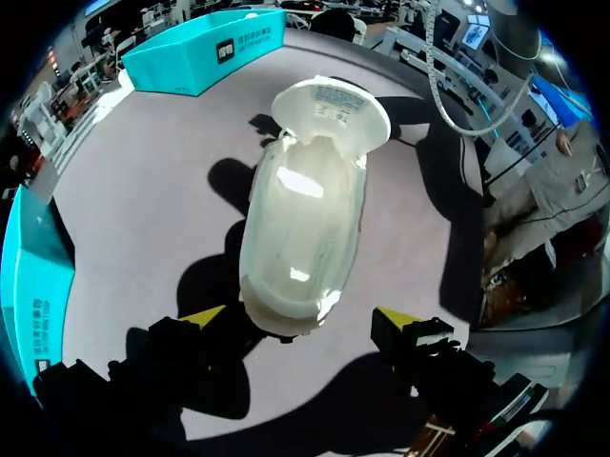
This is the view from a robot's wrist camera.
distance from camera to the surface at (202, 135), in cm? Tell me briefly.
Roughly 27.0 cm from the viewpoint.
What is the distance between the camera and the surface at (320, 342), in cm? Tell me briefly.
About 20.1 cm from the camera.
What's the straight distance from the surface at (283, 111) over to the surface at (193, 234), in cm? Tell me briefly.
Around 17.9 cm, point to point.
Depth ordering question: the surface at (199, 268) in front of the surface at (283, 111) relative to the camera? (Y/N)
N
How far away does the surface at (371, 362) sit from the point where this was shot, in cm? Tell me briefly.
19.7 cm, roughly.
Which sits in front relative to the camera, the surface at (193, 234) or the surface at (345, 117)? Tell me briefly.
The surface at (345, 117) sits closer.
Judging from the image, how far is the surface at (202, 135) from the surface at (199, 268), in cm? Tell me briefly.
Somewhere around 21.2 cm.
